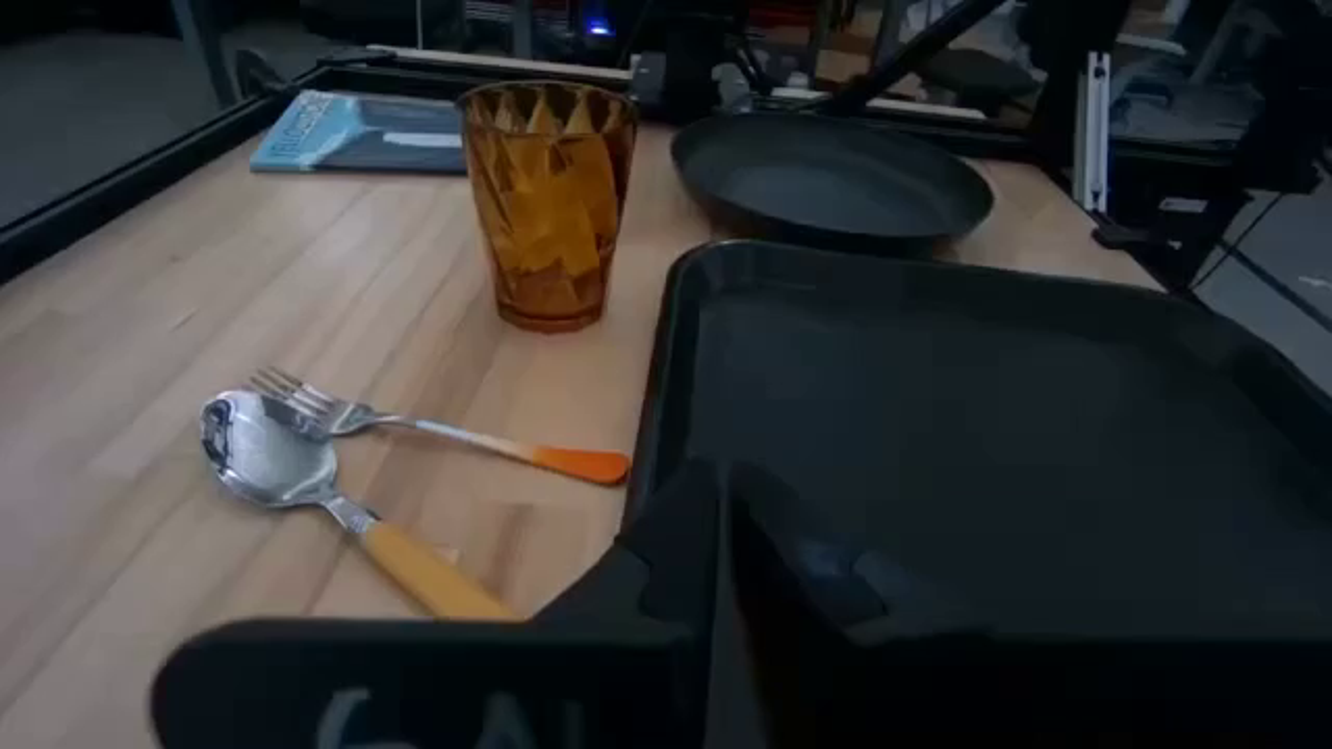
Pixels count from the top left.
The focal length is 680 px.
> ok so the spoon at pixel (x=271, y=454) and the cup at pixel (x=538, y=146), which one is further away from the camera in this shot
The cup
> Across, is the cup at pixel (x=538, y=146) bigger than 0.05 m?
Yes
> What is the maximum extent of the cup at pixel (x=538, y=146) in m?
0.134 m
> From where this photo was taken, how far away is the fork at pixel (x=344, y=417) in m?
0.299 m
